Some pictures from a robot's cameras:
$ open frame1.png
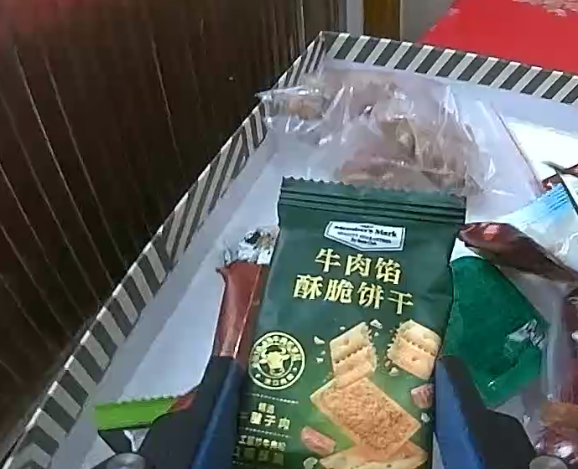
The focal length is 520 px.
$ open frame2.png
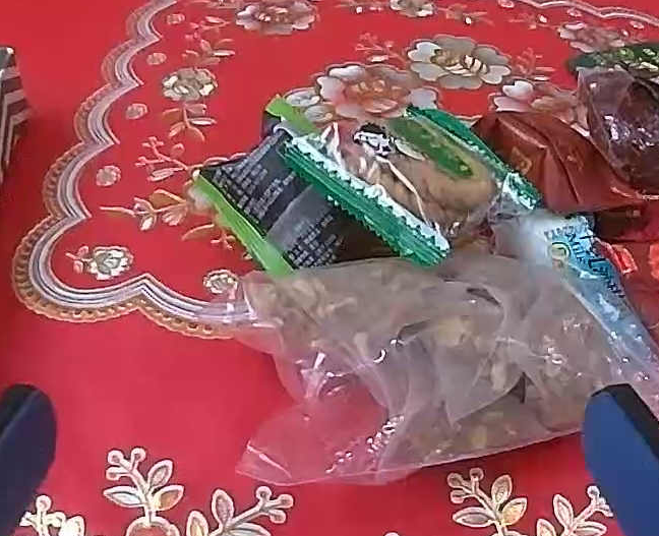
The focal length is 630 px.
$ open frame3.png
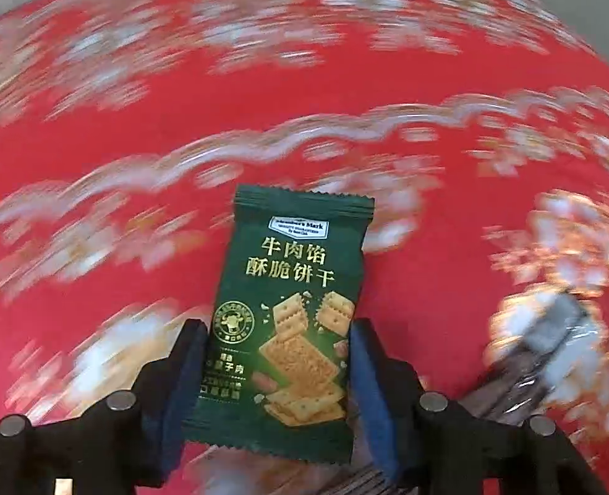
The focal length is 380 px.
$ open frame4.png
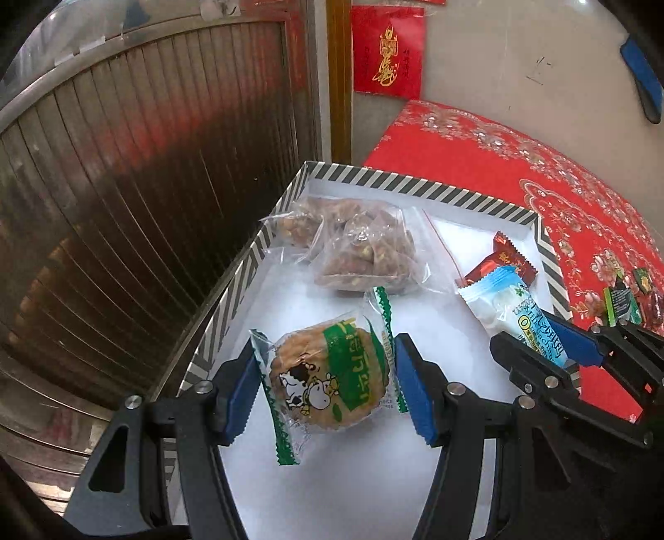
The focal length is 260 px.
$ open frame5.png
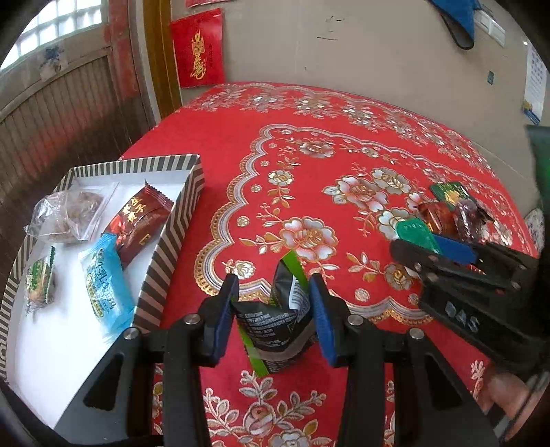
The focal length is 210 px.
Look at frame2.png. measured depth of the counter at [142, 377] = 7.7 inches
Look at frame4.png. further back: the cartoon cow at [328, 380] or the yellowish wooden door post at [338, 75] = the yellowish wooden door post
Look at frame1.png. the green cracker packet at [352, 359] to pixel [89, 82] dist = 13.5 inches
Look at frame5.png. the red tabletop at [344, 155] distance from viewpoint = 10.3 inches
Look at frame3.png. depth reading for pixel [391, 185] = 6.4 inches
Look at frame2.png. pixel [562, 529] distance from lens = 6.8 inches
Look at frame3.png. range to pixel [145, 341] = 4.8 inches
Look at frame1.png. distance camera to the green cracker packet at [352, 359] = 4.7 inches
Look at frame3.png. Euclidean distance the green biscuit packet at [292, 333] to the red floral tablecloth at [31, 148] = 6.7 inches
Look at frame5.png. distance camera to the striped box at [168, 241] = 5.5 inches
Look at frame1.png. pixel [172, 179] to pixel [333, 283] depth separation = 14.9 inches
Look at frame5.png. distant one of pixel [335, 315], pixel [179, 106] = pixel [179, 106]
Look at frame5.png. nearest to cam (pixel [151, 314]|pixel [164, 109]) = pixel [151, 314]
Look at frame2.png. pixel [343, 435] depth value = 5.9 inches
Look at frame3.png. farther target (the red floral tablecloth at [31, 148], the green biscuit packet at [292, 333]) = the red floral tablecloth
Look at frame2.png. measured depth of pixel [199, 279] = 8.7 inches
